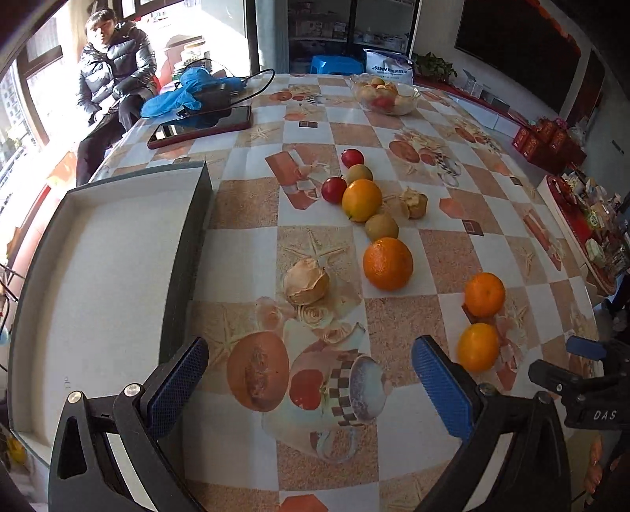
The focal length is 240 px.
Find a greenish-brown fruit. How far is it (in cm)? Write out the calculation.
Location: (381, 227)
Endpoints: (365, 229), (397, 224)
Size in pixels = √((397 - 365)² + (229 - 224)²) = 32 px
Real size ≈ 2.6 cm
Distance = focal length × real size / size in pixels = 240 × 2.6 / 32 = 19.5 cm
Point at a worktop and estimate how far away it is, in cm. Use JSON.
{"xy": [252, 244], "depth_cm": 19.0}
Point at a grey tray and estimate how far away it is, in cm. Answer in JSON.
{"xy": [118, 252], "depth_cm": 17.7}
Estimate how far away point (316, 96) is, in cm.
35.6
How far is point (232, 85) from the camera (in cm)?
33.3
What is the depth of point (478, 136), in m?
0.333
